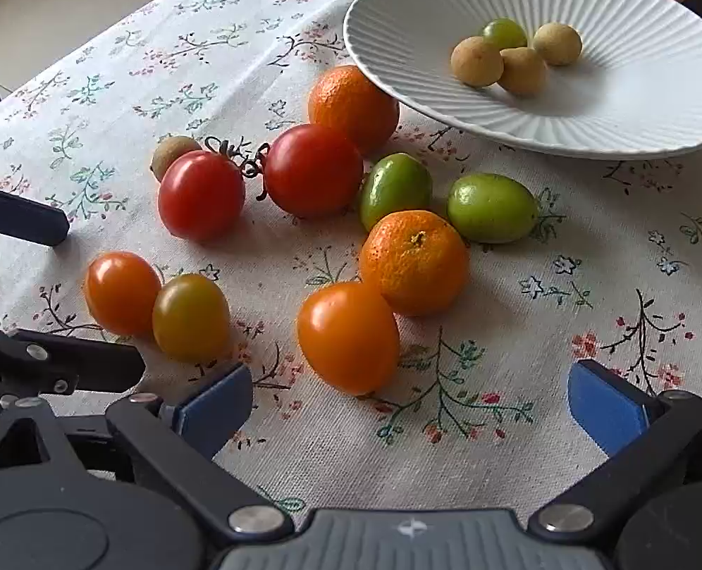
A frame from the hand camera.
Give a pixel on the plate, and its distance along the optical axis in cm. (x=662, y=117), 20.0 cm
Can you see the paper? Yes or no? No
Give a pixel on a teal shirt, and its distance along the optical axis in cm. The camera can't see the teal shirt from here.
